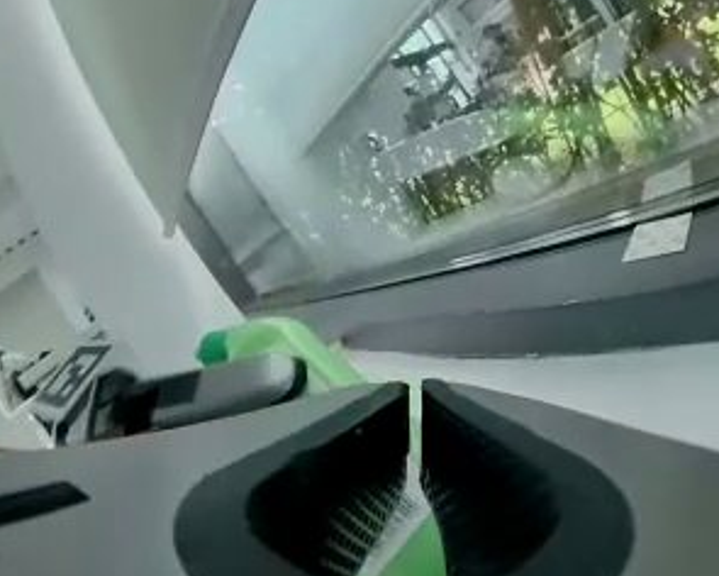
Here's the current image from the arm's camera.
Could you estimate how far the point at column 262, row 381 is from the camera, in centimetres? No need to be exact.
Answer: 21 centimetres
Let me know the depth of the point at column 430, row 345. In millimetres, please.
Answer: 396 millimetres
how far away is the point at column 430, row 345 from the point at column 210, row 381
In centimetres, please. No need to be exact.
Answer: 25 centimetres
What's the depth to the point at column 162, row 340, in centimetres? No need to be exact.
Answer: 64 centimetres
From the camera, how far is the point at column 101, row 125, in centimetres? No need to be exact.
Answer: 59 centimetres
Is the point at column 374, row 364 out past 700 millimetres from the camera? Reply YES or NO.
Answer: NO
